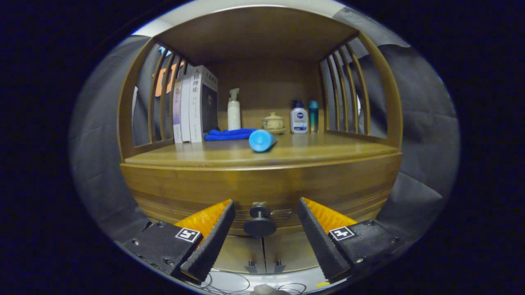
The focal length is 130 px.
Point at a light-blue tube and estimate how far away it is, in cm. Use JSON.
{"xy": [261, 139], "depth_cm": 18.1}
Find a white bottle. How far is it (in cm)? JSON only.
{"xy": [234, 105], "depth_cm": 41.6}
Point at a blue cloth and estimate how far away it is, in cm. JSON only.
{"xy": [241, 133], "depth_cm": 35.2}
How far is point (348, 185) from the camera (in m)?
0.15
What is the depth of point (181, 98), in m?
0.30
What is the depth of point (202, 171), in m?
0.14
